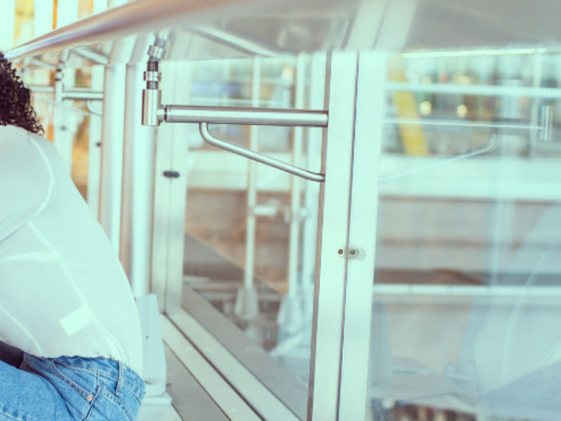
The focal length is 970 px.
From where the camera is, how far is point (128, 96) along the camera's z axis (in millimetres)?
2291

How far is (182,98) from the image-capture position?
374cm

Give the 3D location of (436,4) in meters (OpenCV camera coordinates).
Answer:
(0.09, -0.12, 0.58)

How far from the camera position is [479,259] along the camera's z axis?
952 centimetres

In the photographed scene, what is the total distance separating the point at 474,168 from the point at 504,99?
1244 mm

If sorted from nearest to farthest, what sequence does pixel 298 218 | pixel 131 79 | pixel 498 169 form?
pixel 131 79, pixel 298 218, pixel 498 169

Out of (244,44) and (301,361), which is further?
(301,361)

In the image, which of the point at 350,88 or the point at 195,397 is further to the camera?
the point at 195,397

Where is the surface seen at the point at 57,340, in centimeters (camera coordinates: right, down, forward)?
(-40, 24, 172)

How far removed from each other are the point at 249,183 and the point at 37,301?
404 centimetres

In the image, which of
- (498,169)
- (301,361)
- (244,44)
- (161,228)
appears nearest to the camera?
(244,44)

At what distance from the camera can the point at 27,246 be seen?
170 cm

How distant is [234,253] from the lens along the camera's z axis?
7703 millimetres

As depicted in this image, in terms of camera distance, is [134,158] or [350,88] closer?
[350,88]

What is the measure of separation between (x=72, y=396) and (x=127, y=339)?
0.15 meters

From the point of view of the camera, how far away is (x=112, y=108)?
268cm

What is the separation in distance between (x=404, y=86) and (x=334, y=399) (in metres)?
3.57

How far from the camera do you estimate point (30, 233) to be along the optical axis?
5.57 feet

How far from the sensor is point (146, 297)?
2315 mm

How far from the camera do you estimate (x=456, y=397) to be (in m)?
5.20

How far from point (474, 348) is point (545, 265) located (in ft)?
8.55

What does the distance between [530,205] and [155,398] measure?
307 inches

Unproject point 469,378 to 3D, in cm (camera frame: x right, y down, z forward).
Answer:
(99, 89, 539)
